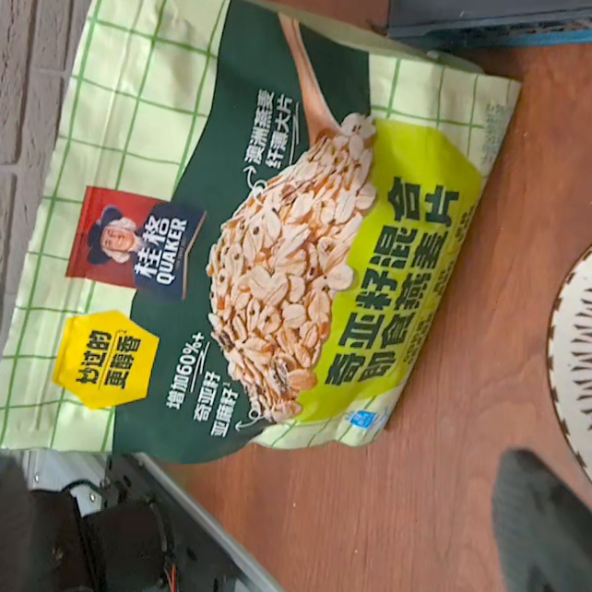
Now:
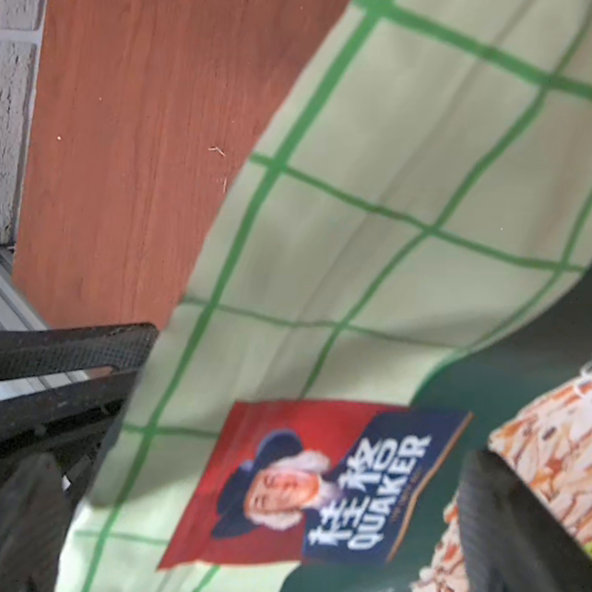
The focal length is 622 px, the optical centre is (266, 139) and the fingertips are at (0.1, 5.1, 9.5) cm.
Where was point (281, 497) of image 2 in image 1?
[118, 242]
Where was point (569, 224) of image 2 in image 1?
[194, 95]
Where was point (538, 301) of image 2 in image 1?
[194, 132]
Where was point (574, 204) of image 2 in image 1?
[193, 86]
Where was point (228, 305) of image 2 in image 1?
[75, 139]
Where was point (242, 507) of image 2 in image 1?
[100, 245]
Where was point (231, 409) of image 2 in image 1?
[86, 190]
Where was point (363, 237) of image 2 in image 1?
[117, 105]
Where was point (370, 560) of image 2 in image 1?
[173, 295]
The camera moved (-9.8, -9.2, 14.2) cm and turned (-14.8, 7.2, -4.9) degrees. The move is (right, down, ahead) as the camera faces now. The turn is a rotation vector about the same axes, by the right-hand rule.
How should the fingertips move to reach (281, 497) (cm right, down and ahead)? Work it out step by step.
In image 1: (118, 242)
Lens distortion: small
Without the rotation = (118, 242) rotated by (14.8, -7.2, 4.9) degrees = (32, 64)
Shift in y = 64 − 497 = -433 px
Pixels from centre = 64 − 139 = -75 px
Depth = (focal length × move down − pixels from centre × move ahead) / shift = (622 × (-9.2) − (-75) × 14.2) / (-433) = (-5722.4 − (-1065)) / (-433) = -4657.4 / (-433) = 10.8 cm
Right of the camera ≈ 0.3 cm
Down from the camera ≈ 5.8 cm
From the fingertips = (right, down, depth) − fingertips = (0.3, 5.8, 10.8) − (0.1, 5.1, 9.5) = (0.2, 0.7, 1.3) cm
Between the fingers? maybe
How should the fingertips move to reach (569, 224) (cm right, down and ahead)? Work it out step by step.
In image 1: (194, 95)
Lens distortion: small
Without the rotation = (194, 95) rotated by (14.8, -7.2, 4.9) degrees = (118, -87)
Shift in x = 118 − 569 = -451 px
Pixels from centre = 118 − 266 = -148 px
Depth = (focal length × move right − pixels from centre × move ahead) / shift = (622 × (-9.8) − (-148) × 14.2) / (-451) = (-6095.6 − (-2101.6)) / (-451) = -3994 / (-451) = 8.9 cm
Right of the camera = (x − centre x) × depth / focal length = (569 − 266) × 8.9 / 622 = 4.3 cm
Down from the camera = (y − centre y) × depth / focal length = (224 − 139) × 8.9 / 622 = 1.2 cm
From the fingertips = (right, down, depth) − fingertips = (4.3, 1.2, 8.9) − (0.1, 5.1, 9.5) = (4.2, -3.9, -0.6) cm
Between the fingers? no
